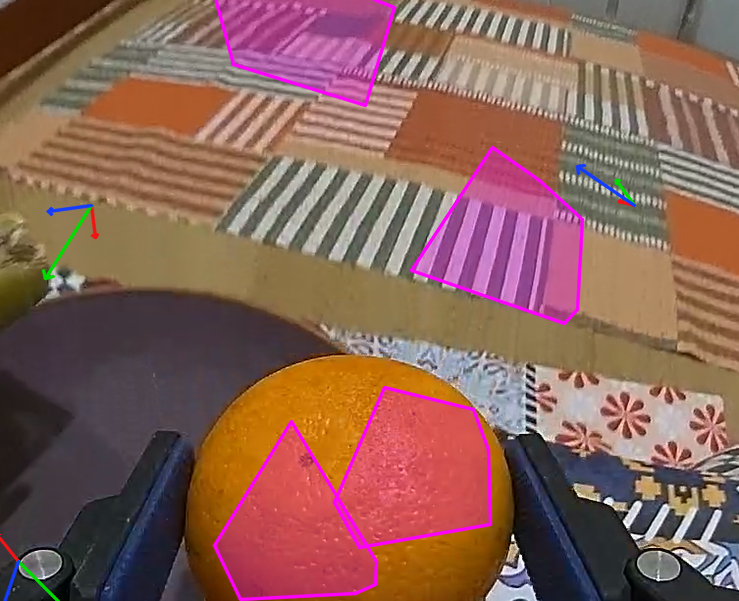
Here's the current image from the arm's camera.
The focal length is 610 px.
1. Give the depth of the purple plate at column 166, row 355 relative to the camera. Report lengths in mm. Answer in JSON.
{"estimate_mm": 183}
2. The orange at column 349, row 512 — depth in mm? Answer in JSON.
{"estimate_mm": 90}
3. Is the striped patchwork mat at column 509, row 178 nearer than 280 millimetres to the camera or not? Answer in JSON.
{"estimate": false}
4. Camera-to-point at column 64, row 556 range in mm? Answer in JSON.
{"estimate_mm": 74}
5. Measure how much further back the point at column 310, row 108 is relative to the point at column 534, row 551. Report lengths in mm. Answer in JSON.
{"estimate_mm": 594}
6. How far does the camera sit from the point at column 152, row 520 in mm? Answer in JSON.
{"estimate_mm": 89}
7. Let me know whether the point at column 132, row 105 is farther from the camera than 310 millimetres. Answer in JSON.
{"estimate": true}
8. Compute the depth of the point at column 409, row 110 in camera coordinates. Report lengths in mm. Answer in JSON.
{"estimate_mm": 692}
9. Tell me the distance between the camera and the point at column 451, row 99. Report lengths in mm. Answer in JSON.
{"estimate_mm": 716}
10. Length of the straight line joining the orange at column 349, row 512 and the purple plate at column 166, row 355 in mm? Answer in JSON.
{"estimate_mm": 112}
